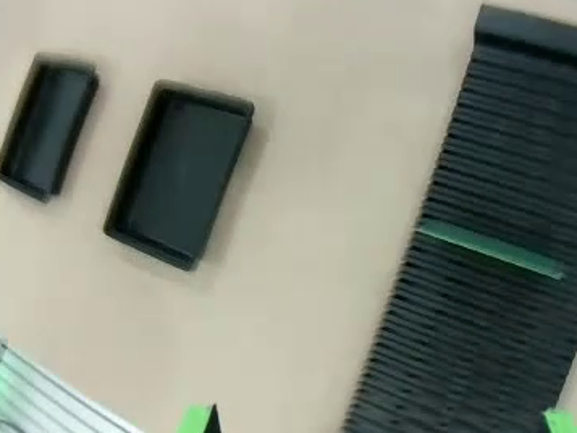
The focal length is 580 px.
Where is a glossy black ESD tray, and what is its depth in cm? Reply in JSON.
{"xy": [193, 133], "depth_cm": 62.8}
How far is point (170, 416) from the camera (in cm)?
61.3
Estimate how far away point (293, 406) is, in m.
0.574
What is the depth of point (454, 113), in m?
0.527
